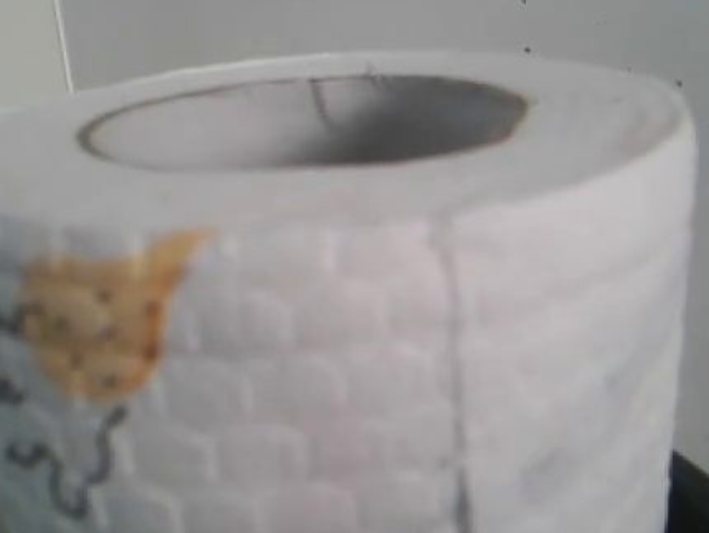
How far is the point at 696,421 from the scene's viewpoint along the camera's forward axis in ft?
1.512

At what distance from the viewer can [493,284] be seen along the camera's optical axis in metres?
0.063

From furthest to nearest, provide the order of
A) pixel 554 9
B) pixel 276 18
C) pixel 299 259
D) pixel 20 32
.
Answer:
pixel 20 32, pixel 276 18, pixel 554 9, pixel 299 259

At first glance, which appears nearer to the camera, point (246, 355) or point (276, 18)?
point (246, 355)

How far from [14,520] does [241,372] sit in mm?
33

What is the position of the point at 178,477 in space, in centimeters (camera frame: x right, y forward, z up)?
(-1.4, 6.6, -1.7)

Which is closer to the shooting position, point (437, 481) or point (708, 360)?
point (437, 481)

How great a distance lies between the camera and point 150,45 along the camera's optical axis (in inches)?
27.25

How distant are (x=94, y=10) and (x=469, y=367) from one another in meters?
0.749

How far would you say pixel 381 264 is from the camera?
0.198 feet

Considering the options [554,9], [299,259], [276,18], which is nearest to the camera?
[299,259]

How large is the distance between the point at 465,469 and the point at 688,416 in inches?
17.36

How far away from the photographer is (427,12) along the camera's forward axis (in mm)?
498

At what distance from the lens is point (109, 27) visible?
724 mm

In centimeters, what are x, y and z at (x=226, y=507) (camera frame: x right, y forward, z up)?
(-1.0, 6.6, -1.9)

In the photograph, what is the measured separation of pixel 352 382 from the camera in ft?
0.206

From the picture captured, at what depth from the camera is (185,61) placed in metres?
0.669

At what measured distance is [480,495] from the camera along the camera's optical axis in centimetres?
6.9

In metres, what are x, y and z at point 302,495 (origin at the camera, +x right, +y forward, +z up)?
(-0.004, 0.065, -0.018)

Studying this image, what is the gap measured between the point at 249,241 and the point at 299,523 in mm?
24

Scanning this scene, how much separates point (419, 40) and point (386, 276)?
18.50 inches

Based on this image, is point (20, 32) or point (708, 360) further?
point (20, 32)
